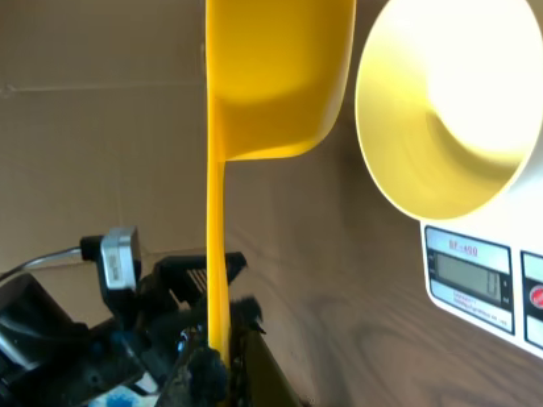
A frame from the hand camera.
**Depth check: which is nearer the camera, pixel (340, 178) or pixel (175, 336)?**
Pixel (175, 336) is nearer.

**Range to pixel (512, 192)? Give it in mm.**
I'd estimate 188 millimeters.

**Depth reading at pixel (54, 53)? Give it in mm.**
Estimated at 830 millimeters.

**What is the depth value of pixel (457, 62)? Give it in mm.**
The camera is 249 millimeters from pixel (457, 62).

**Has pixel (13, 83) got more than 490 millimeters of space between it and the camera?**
Yes.

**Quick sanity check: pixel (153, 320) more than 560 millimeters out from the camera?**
No.

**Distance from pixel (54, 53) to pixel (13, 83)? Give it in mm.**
Somewhere around 104 millimeters.

